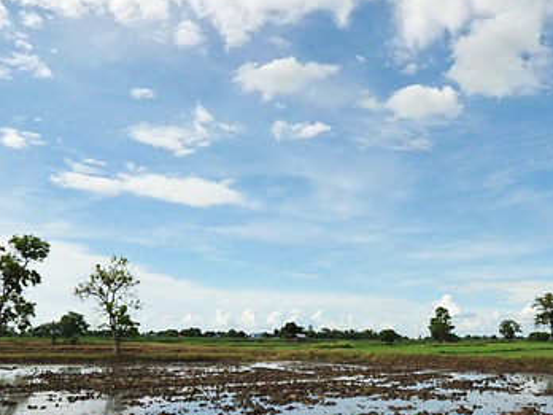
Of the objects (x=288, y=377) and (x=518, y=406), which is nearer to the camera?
(x=518, y=406)

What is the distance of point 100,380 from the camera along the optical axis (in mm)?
42574

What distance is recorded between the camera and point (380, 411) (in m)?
29.4

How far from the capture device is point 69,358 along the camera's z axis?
216ft

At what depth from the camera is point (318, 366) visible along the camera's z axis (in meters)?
67.3

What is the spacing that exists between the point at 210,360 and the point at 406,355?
26.4m

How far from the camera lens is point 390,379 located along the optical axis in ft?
162

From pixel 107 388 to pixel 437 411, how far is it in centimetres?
2221

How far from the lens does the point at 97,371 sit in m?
51.9

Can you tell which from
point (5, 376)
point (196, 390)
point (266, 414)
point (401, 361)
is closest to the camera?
point (266, 414)

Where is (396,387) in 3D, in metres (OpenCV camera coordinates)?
(8.86, 13.66, 41.52)

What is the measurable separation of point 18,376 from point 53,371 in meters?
5.94

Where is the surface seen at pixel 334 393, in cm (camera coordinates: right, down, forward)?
(385, 1288, 3723)

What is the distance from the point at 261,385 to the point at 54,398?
16.0m

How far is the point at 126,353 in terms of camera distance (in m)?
73.4

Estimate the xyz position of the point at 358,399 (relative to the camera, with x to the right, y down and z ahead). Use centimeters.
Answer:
(500, 1218, 3425)

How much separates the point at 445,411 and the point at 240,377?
2278 cm

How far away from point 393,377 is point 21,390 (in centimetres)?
3276

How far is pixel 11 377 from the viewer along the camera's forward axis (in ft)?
143

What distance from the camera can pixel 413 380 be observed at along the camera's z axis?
4711 centimetres

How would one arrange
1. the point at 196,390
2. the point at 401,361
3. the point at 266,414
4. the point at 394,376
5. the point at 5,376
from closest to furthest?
the point at 266,414
the point at 196,390
the point at 5,376
the point at 394,376
the point at 401,361

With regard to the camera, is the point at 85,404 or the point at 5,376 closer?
the point at 85,404

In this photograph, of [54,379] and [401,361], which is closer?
[54,379]
